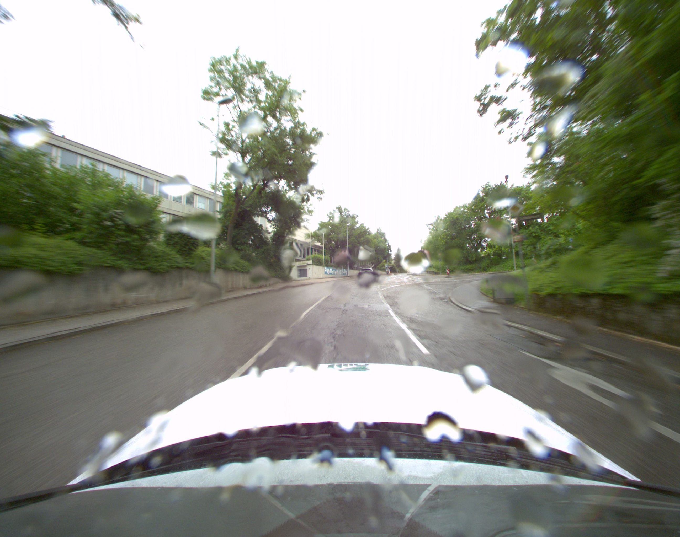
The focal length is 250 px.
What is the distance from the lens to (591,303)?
631 cm

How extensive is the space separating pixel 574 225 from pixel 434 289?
8726 mm

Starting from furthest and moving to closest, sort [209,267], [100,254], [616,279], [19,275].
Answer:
1. [209,267]
2. [100,254]
3. [19,275]
4. [616,279]

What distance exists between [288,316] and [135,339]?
385 cm

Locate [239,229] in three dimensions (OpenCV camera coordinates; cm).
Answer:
(-955, -333, 2304)

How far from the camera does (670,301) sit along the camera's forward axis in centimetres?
475

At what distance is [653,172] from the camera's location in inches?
184

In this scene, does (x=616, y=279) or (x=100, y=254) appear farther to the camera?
(x=100, y=254)

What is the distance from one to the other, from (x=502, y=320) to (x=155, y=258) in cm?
1380

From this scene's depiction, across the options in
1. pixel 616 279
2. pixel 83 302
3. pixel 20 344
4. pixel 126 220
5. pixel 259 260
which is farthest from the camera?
pixel 259 260

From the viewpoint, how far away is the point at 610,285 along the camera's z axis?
587 centimetres

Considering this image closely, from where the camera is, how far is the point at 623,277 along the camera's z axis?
5.83 metres

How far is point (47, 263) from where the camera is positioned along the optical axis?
713 centimetres

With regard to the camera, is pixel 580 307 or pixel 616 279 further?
pixel 580 307

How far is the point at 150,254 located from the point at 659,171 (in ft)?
52.5

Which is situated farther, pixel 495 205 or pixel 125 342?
pixel 495 205

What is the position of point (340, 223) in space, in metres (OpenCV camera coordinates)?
(-1.04, -9.39, 55.90)

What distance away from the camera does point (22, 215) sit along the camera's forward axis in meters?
12.8

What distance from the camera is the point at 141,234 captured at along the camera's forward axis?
991cm

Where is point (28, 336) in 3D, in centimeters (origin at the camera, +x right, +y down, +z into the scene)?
(-666, 145, 536)

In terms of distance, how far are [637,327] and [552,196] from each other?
11633 mm

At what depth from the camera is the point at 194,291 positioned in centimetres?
1342

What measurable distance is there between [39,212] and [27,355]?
14.2 metres
